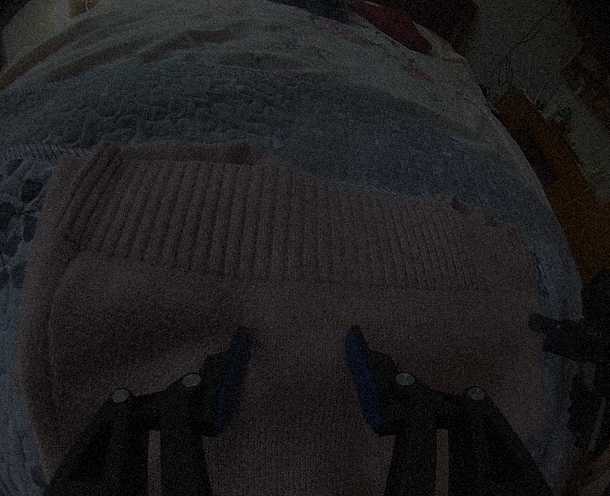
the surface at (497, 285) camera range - 7.6 inches
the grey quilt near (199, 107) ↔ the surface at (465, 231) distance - 10.9 inches
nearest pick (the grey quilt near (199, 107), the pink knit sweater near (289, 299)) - The pink knit sweater
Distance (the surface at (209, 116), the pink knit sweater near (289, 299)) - 7.3 inches
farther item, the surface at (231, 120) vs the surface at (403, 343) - The surface at (231, 120)
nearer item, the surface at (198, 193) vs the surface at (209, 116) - The surface at (198, 193)
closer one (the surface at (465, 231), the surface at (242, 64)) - The surface at (465, 231)
